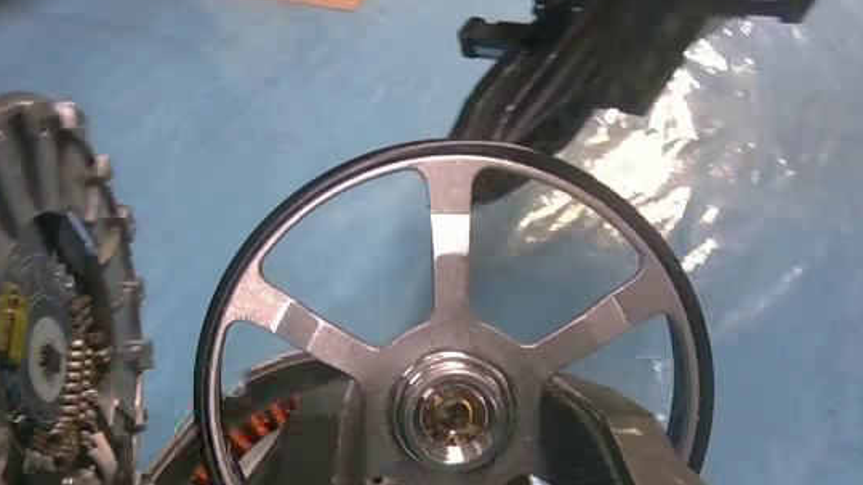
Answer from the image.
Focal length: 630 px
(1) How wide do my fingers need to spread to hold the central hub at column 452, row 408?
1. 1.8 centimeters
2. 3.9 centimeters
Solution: 1. 1.8 centimeters
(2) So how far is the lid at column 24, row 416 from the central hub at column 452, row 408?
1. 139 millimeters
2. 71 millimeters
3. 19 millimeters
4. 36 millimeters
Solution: 2. 71 millimeters
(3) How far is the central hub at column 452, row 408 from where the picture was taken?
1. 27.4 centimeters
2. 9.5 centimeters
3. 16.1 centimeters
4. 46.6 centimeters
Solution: 2. 9.5 centimeters
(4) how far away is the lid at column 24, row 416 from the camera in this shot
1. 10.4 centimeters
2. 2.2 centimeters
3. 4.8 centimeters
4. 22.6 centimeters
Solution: 1. 10.4 centimeters
